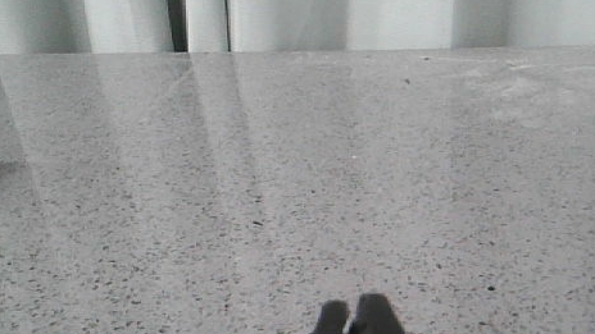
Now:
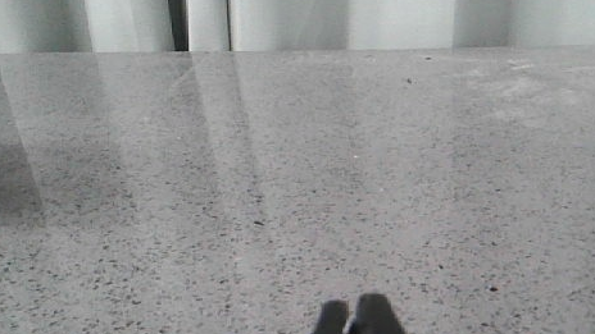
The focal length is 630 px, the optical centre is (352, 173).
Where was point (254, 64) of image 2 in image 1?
[253, 65]
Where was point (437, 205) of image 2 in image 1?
[436, 205]
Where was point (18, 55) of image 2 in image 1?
[17, 56]
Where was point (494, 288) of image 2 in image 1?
[492, 287]
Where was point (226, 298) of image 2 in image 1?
[225, 298]
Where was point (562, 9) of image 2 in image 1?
[560, 10]
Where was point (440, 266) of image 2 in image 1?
[438, 266]
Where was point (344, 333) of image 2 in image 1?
on the gripper
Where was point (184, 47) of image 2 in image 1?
[183, 48]
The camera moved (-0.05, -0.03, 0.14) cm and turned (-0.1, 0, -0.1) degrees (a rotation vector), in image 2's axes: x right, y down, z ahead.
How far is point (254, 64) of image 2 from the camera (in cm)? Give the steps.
Same point in image 1: (253, 65)
Lens distortion: small
With the camera's turn undone = (253, 65) rotated by (0.1, 0, 0.1) degrees = (253, 64)
Shift in x = 253 - 254 = -1 px, too small to triangulate
Depth: about 61.1 cm
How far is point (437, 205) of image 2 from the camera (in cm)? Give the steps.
Same point in image 1: (436, 205)
Lens distortion: small
With the camera's turn undone = (436, 205) rotated by (0.1, 0, 0.1) degrees = (436, 204)
Shift in x = 436 - 437 = -1 px, too small to triangulate
Depth: about 34.0 cm
